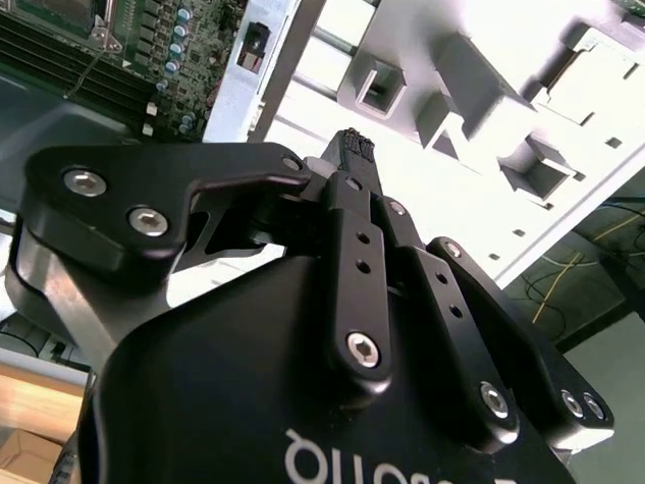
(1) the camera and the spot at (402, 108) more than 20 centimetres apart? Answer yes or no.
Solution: Yes
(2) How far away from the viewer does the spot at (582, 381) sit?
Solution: Somewhere near 10.1 centimetres.
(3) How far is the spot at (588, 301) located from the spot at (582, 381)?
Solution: Roughly 186.3 centimetres.
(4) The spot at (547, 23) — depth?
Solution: Depth: 30.2 centimetres.
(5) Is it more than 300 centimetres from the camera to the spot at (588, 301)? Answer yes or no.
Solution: No
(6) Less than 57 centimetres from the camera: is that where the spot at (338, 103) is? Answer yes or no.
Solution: Yes
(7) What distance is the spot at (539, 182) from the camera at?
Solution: Close to 36.6 centimetres.
